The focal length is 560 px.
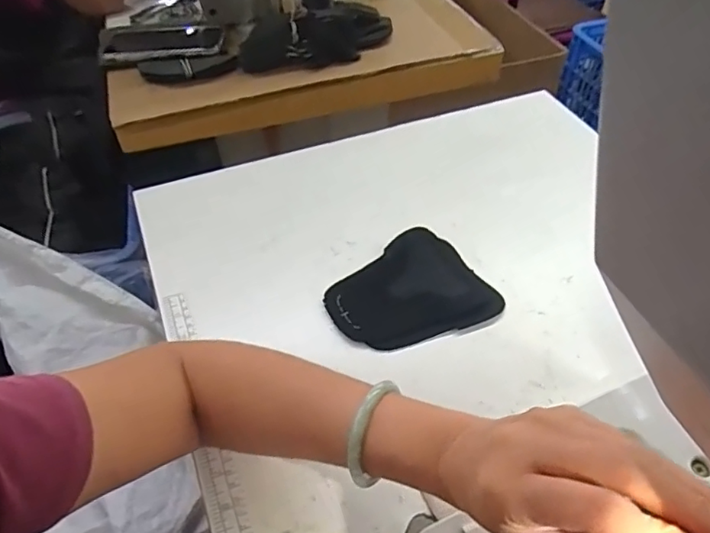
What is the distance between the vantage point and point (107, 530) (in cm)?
53.9

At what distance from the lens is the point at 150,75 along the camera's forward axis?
2.495 feet

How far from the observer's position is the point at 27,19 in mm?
925

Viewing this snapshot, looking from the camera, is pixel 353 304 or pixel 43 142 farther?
pixel 43 142

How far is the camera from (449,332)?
0.483 m

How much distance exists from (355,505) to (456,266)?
23.6 centimetres

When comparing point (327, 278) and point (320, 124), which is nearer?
point (327, 278)

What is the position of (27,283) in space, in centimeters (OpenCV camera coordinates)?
(-39.7, 2.1, 67.7)

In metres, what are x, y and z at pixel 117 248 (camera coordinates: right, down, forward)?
(-0.333, -0.025, 0.785)

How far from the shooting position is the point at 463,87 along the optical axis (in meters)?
0.814

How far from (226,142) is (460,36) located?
437mm

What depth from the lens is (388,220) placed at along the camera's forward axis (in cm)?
56.1

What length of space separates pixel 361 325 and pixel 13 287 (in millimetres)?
456

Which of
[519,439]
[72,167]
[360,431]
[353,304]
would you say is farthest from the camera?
[72,167]

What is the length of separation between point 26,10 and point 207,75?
1.324 feet

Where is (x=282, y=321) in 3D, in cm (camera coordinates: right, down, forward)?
(-6.4, 4.9, 49.6)

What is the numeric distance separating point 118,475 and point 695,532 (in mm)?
300

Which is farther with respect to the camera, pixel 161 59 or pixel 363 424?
pixel 161 59

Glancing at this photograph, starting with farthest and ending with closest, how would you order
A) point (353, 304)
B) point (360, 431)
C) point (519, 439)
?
point (353, 304) > point (360, 431) > point (519, 439)

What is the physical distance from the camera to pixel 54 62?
101.7cm

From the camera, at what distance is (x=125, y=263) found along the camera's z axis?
77.7cm

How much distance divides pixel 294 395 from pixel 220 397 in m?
0.049

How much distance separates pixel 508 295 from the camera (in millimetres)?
509
